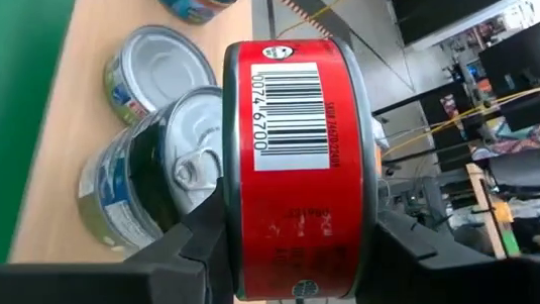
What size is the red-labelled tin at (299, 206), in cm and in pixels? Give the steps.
Real span ≈ 6.7 cm
Edge pixels: (292, 40), (303, 297)
Span in pixels = sqrt((303 - 292)^2 + (297 - 40)^2) = 257 px
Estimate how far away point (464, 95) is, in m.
2.598
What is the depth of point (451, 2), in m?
4.852
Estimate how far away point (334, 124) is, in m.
0.072
